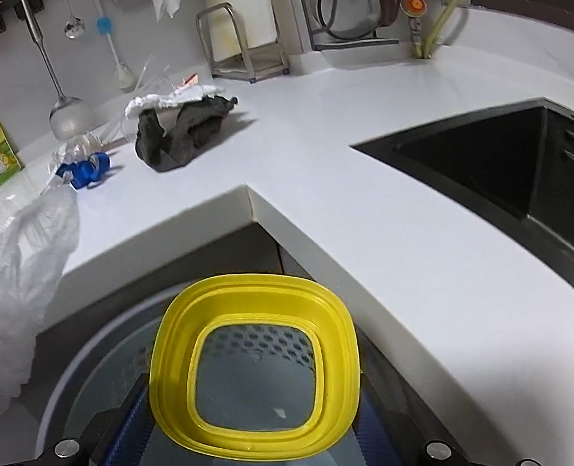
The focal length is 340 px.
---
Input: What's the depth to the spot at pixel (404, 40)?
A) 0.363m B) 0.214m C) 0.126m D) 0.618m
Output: D
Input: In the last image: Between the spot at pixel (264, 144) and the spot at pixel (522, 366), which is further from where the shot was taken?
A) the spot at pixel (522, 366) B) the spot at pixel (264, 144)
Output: B
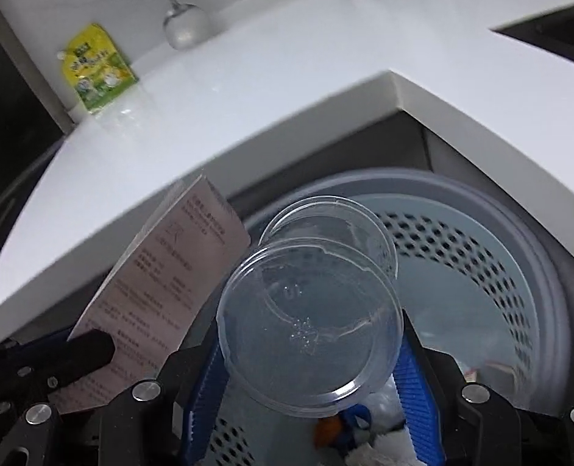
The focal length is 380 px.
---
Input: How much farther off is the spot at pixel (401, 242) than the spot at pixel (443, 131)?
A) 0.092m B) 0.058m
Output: A
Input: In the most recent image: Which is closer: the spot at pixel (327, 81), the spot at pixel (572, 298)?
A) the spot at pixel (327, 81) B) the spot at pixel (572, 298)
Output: B
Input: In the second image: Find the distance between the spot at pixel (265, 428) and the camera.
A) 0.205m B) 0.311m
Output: B
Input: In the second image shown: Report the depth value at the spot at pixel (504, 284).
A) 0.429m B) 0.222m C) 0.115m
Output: B
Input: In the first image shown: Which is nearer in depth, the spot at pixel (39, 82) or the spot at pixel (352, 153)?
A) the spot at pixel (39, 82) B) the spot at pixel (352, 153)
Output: B
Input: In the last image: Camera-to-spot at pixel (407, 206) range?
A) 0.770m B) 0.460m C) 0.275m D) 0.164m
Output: C
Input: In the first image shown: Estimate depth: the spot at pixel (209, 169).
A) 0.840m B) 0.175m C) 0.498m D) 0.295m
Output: D
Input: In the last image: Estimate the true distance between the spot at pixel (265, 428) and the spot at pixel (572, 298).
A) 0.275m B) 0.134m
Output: A
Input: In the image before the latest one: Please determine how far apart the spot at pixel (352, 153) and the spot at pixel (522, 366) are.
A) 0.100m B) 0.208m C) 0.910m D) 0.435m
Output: B
